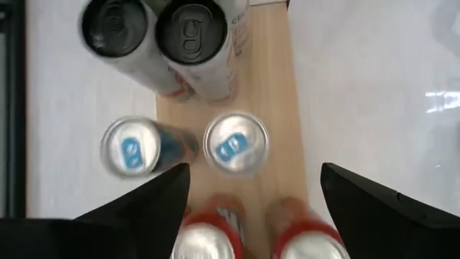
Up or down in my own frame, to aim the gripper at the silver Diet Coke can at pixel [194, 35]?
up
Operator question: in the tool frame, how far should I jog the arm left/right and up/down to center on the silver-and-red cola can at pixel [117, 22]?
3.7 inches left / 2.9 inches up
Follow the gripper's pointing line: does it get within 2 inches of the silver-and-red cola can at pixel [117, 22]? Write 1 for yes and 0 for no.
0
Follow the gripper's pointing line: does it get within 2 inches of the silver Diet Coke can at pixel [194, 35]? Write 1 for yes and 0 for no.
0
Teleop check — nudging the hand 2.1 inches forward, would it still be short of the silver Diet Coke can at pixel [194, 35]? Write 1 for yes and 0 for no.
1
